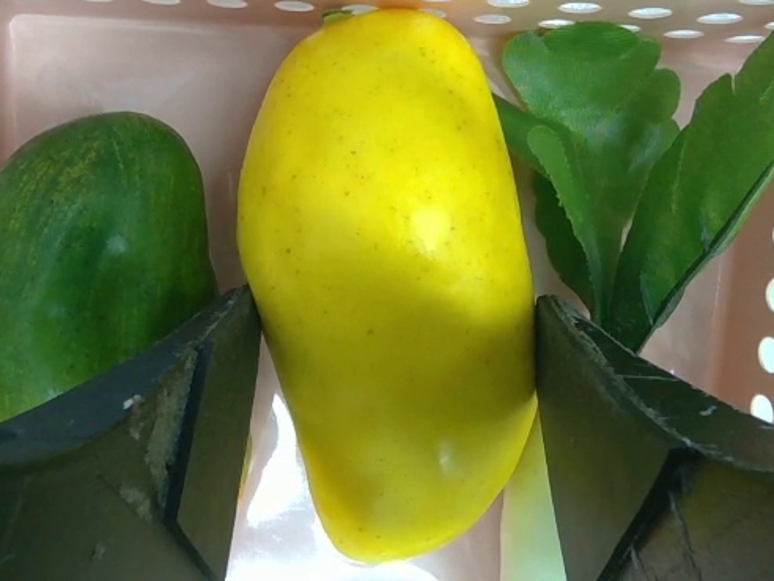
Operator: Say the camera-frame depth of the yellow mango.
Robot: roughly 12.2 centimetres
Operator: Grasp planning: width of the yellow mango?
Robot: roughly 5.4 centimetres
